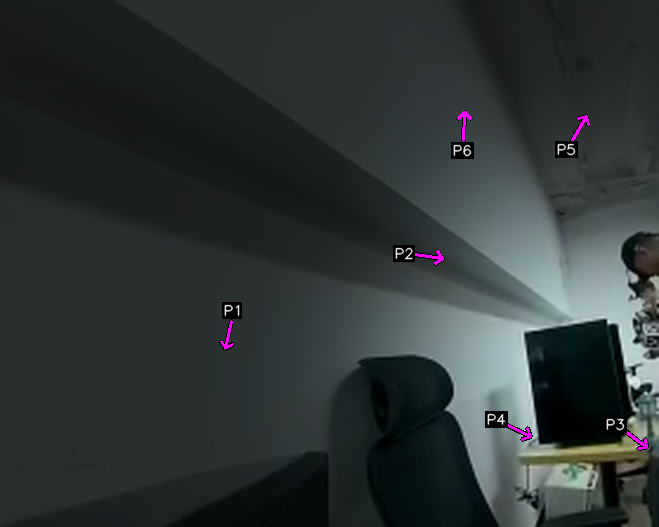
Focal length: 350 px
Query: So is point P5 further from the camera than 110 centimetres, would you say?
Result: Yes.
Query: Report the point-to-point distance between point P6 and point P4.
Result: Measured in 3D, the distance from point P6 to point P4 is 193.1 centimetres.
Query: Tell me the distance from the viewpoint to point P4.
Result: In this image, the depth of point P4 is roughly 183.4 centimetres.
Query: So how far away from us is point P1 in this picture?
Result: Point P1 lies at roughly 58.2 centimetres from the camera.
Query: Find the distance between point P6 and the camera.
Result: From the viewpoint of this photo, point P6 is 129.5 centimetres away.
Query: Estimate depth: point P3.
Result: Point P3 sits 79.4 centimetres from the camera.
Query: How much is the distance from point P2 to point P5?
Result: Between point P2 and point P5, the distance is 288.2 centimetres.
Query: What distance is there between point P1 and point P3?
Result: The distance from point P1 to point P3 is 131.4 centimetres.
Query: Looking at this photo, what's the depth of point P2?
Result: Relative to the camera, point P2 sits at a depth of 125.4 centimetres.
